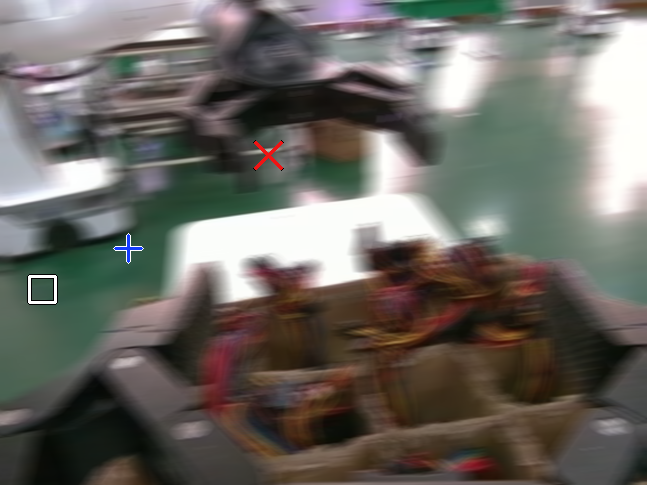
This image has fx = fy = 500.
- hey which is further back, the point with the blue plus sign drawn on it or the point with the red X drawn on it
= point with the red X drawn on it
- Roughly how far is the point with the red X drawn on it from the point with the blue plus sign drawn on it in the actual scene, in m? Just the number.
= 1.25
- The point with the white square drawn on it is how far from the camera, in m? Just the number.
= 2.29
